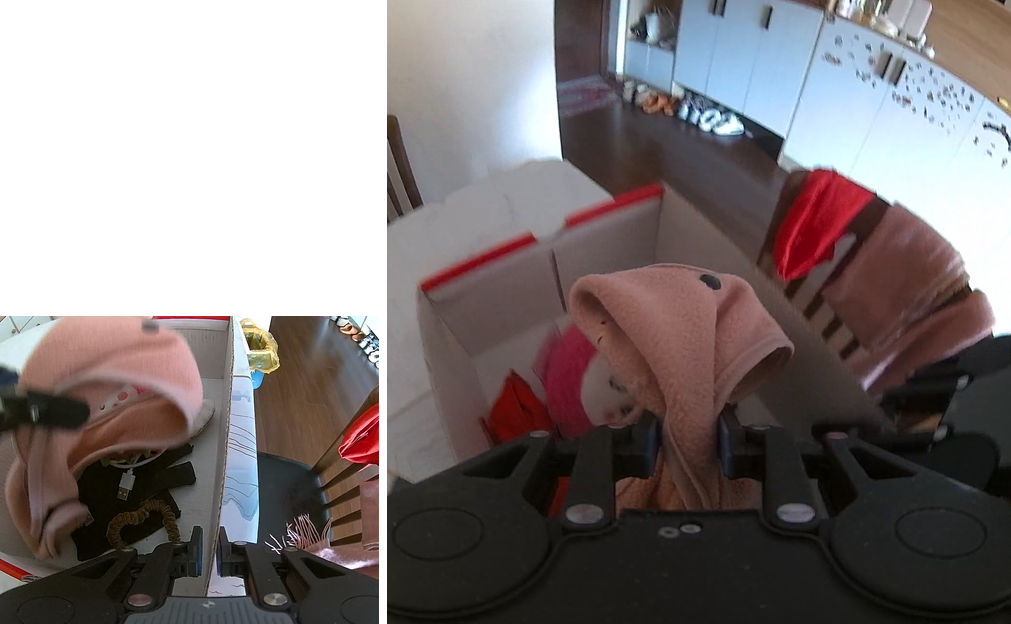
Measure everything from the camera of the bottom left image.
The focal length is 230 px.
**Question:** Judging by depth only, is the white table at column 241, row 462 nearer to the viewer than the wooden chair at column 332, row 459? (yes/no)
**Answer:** yes

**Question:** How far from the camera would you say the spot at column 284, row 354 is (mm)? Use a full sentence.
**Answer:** In this image, the depth of the spot at column 284, row 354 is roughly 1381 mm.

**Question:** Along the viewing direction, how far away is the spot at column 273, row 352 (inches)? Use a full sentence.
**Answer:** In camera coordinates, the spot at column 273, row 352 has a depth of 38 in.

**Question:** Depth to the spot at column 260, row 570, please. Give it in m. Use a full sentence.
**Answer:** In this image, the depth of the spot at column 260, row 570 is roughly 0.07 m.

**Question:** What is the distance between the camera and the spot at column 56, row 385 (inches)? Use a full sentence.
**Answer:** Along the camera's viewing axis, the spot at column 56, row 385 is 4 in out.

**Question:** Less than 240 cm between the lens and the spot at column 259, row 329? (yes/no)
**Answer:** yes

